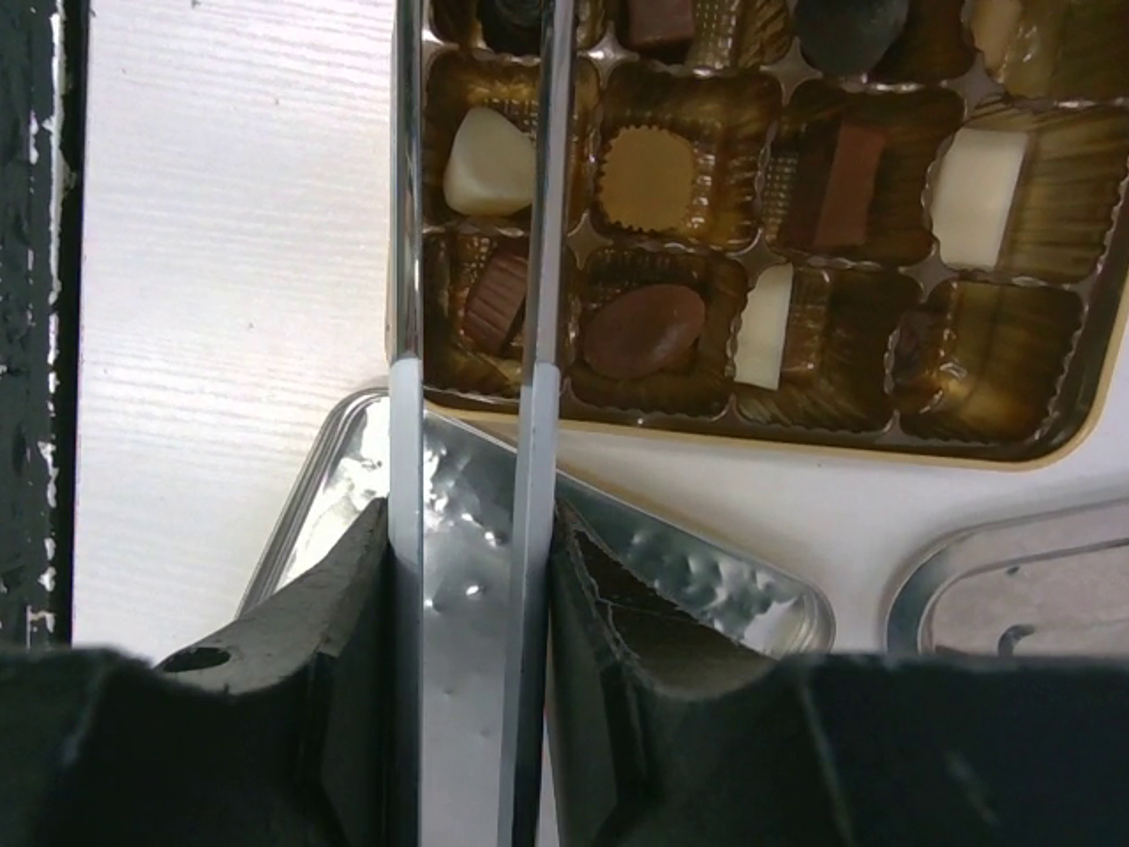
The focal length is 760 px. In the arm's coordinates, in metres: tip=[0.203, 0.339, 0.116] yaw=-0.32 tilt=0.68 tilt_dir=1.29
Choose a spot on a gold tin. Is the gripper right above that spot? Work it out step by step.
Gold tin: pixel (948, 360)
Where the gripper would land: (486, 410)
Offset right in the image ≈ 0.127 m
Offset up in the image ≈ 0.022 m
Image right, in the arm's axes = (cos(yaw), sin(yaw)) = (cos(-0.32), sin(-0.32)) = (0.949, -0.315)
Image up, in the arm's axes = (-sin(yaw), cos(yaw)) = (0.315, 0.949)
Move = offset right × image right + offset up × image up = 0.127 × (0.949, -0.315) + 0.022 × (0.315, 0.949) = (0.127, -0.019) m
Target = tip + move = (0.203, 0.339) + (0.127, -0.019) = (0.330, 0.320) m
Distance to move = √(0.127² + (-0.019)²) = 0.128 m
Lined up (within 0.02 m)? 0.128 ≥ 0.02, so no
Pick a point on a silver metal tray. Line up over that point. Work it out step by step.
Silver metal tray: pixel (1046, 583)
Where the gripper would land: (486, 410)
Offset right in the image ≈ 0.190 m
Offset up in the image ≈ -0.057 m
Image right, in the arm's axes = (cos(yaw), sin(yaw)) = (cos(-0.32), sin(-0.32)) = (0.949, -0.315)
Image up, in the arm's axes = (-sin(yaw), cos(yaw)) = (0.315, 0.949)
Move = offset right × image right + offset up × image up = 0.190 × (0.949, -0.315) + (-0.057) × (0.315, 0.949) = (0.162, -0.114) m
Target = tip + move = (0.203, 0.339) + (0.162, -0.114) = (0.365, 0.225) m
Distance to move = √(0.162² + (-0.114)²) = 0.198 m
Lined up already (within 0.02 m)? 0.198 ≥ 0.02, so no
